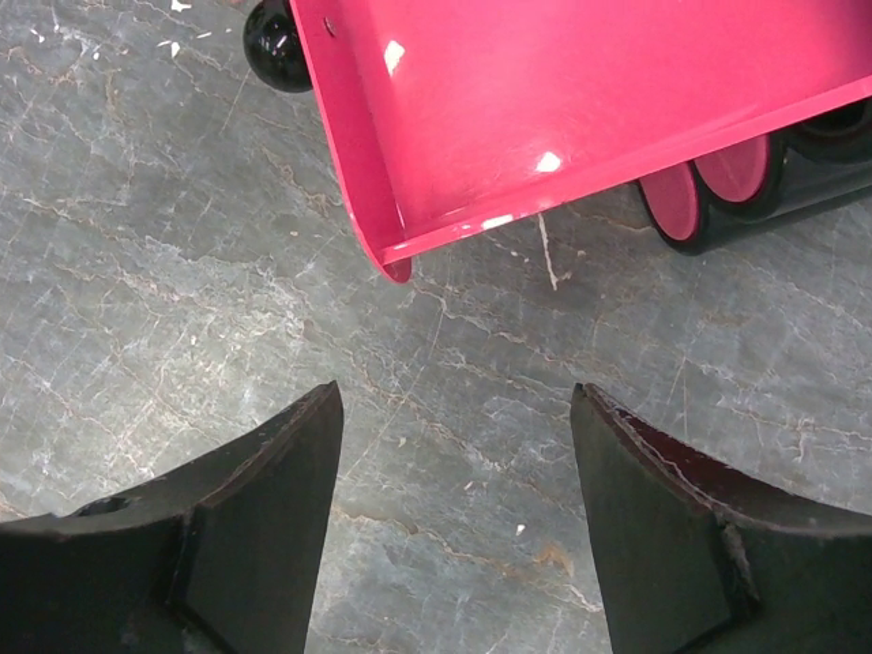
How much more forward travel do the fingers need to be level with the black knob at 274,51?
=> 110 millimetres
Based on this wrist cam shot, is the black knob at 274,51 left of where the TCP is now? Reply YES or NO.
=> YES
